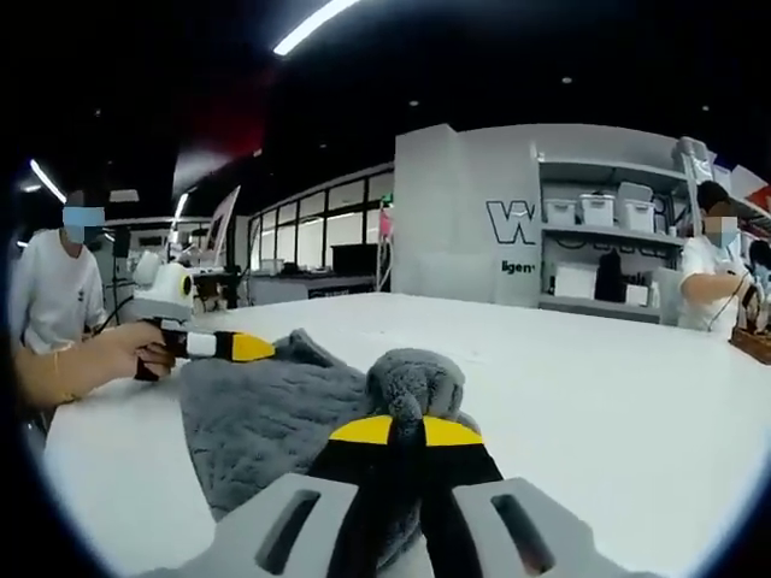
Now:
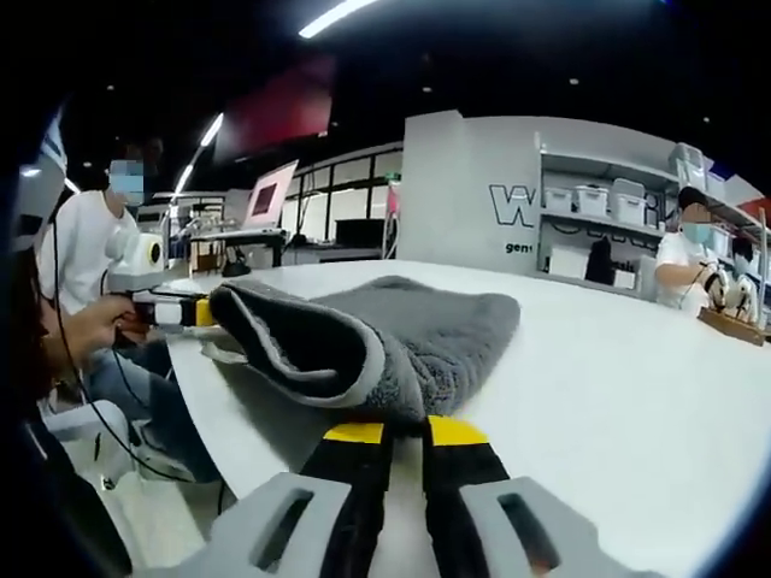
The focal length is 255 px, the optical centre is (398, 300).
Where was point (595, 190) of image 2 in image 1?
[600, 198]
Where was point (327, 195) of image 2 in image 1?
[323, 221]
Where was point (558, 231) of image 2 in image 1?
[562, 247]
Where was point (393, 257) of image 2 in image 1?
[387, 285]
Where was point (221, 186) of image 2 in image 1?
hidden
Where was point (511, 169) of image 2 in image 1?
[508, 182]
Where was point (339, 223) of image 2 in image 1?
[335, 249]
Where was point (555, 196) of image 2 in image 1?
[557, 209]
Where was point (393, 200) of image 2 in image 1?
[386, 224]
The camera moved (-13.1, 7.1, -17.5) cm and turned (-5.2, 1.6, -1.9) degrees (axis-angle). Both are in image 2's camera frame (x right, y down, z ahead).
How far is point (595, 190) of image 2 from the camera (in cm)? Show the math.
In image 1: (600, 198)
Lens distortion: too large to triangulate
Estimated depth ≈ 148.5 cm
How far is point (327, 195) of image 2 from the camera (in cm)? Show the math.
In image 1: (323, 221)
Lens distortion: too large to triangulate
Estimated depth ≈ 446.7 cm
